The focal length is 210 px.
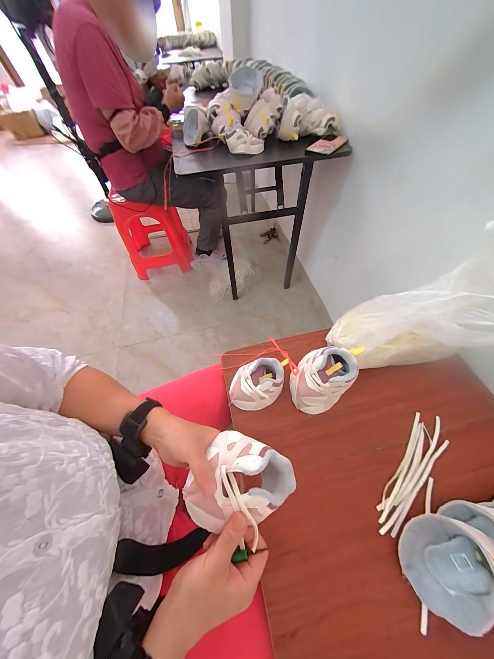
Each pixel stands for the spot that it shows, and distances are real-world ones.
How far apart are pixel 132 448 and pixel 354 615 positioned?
41.9 cm

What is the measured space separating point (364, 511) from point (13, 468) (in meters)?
0.50

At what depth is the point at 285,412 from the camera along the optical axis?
476mm

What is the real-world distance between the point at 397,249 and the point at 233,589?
127.4cm

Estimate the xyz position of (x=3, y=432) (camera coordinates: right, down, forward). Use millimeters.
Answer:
(-231, 97, 204)

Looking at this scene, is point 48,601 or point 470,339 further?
point 470,339

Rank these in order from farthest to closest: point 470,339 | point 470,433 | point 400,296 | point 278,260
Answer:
point 278,260, point 470,433, point 400,296, point 470,339

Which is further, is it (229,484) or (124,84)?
(124,84)

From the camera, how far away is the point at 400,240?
1.02m

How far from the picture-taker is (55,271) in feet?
5.29

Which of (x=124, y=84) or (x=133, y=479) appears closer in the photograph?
(x=133, y=479)

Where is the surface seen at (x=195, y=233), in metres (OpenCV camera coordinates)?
(-0.429, -0.805, 1.807)

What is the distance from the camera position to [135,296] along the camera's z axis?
142.7 centimetres

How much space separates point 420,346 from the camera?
0.47m

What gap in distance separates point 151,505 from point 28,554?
181mm

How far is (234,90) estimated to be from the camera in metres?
0.77

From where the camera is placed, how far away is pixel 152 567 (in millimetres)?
313

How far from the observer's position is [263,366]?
1.658ft

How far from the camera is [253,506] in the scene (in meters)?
0.26

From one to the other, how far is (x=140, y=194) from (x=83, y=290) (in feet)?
2.69

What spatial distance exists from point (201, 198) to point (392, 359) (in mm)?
1170

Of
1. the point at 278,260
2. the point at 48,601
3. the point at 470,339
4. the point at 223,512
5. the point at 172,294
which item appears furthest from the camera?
the point at 278,260

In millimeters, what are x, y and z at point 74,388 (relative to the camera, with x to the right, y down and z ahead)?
(-262, 89, 327)
